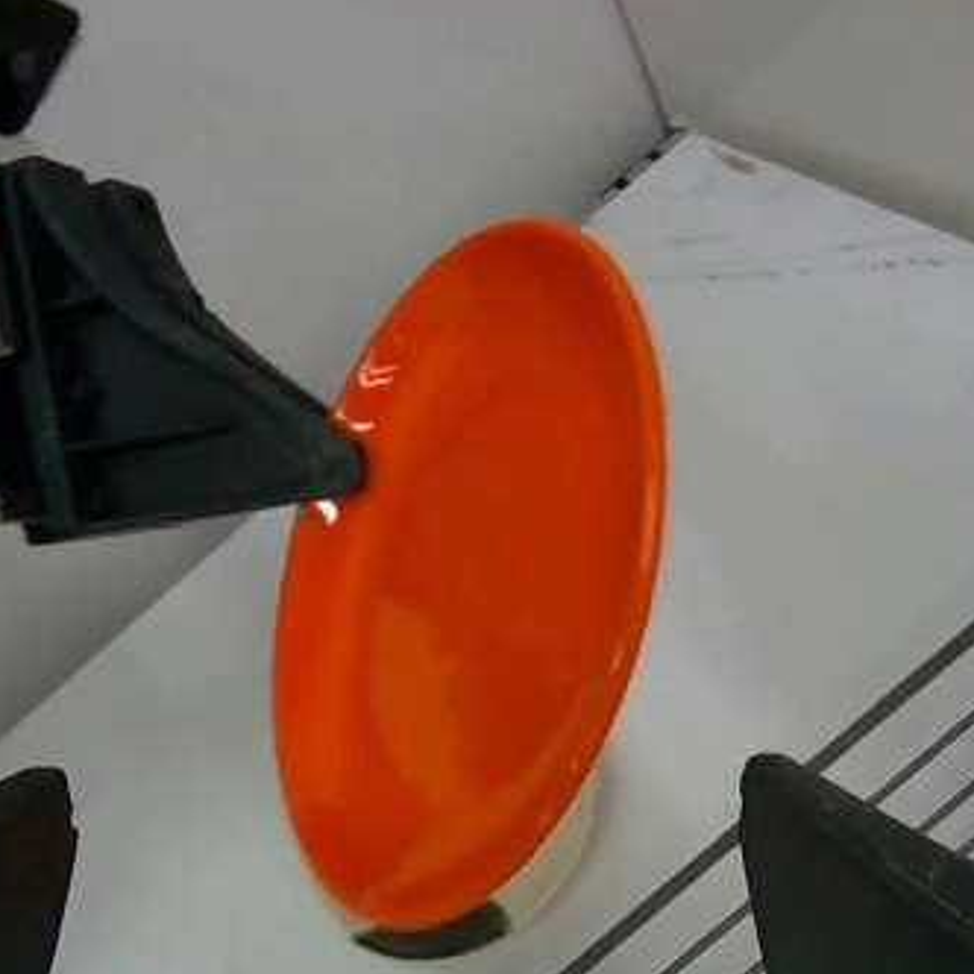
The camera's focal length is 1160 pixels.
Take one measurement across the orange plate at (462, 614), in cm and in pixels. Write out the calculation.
Physical span ≈ 14.4 cm
Opposite edges: (399, 929), (540, 221)
Span in pixels = sqrt((540 - 399)^2 + (929 - 221)^2) = 722 px
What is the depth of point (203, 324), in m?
0.318
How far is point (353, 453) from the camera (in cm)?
29.7
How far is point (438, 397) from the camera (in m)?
0.279
